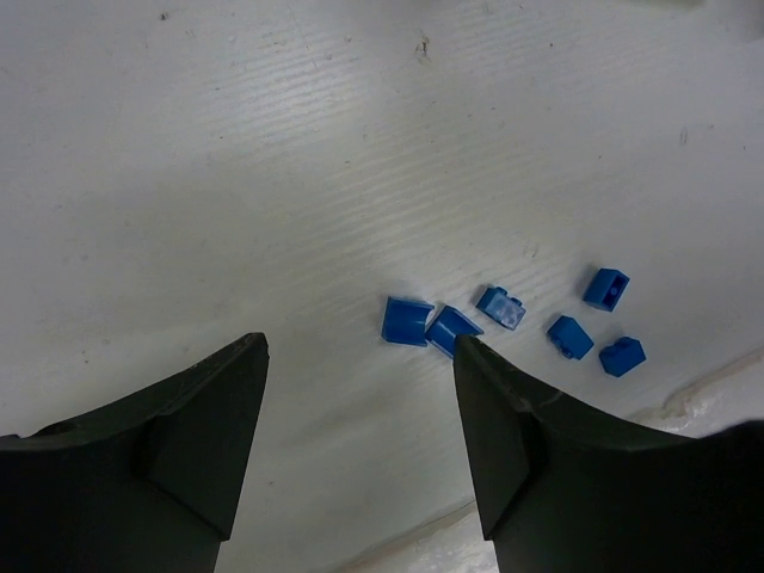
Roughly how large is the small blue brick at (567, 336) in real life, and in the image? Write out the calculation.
Real span ~ 1.8 cm
Edge pixels: (555, 323), (585, 354)
Apparent span = sqrt((585 - 555)**2 + (354 - 323)**2) = 43 px
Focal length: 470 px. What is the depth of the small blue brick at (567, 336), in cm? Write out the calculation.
Depth = focal length * real span / apparent span = 470 * 1.8 / 43 = 19.7 cm
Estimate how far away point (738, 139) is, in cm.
20.5
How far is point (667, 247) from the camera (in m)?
0.203
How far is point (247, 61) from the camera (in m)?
0.155
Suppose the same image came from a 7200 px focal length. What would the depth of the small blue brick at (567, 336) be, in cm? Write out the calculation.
Depth = focal length * real span / apparent span = 7200 * 1.8 / 43 = 301.4 cm
